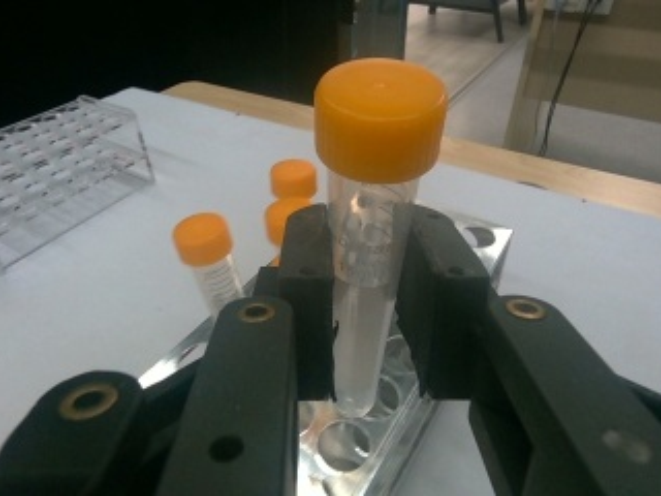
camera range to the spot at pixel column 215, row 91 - 68.3cm
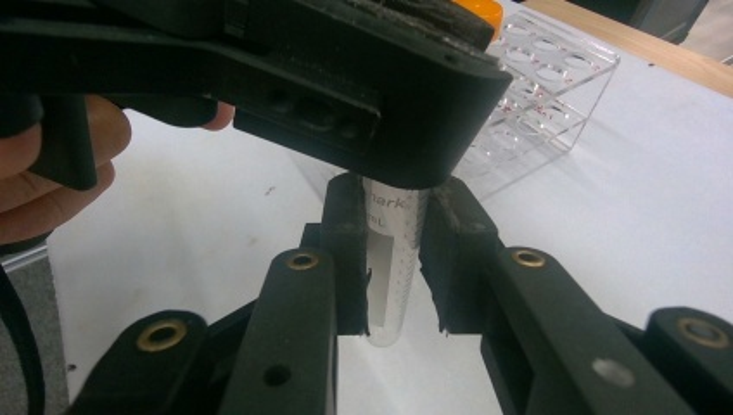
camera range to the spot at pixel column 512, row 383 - 6.9cm
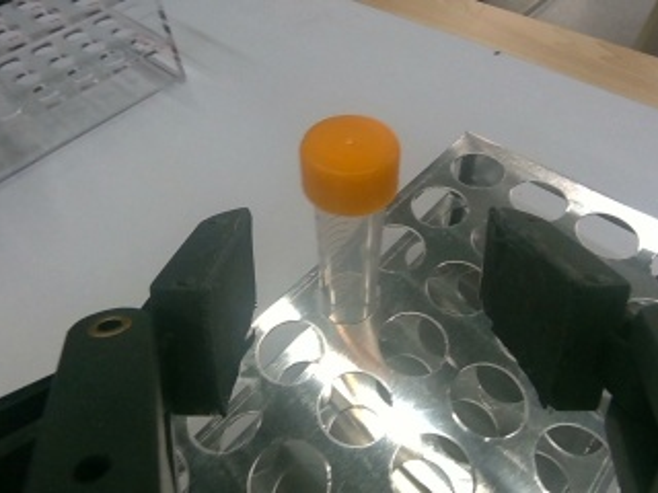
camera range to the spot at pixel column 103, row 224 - 25.5cm
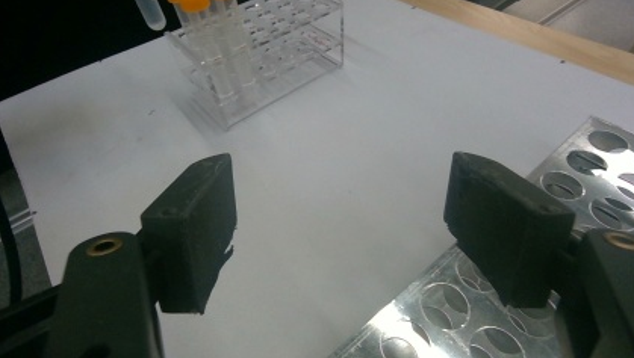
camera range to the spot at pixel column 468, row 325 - 12.9cm
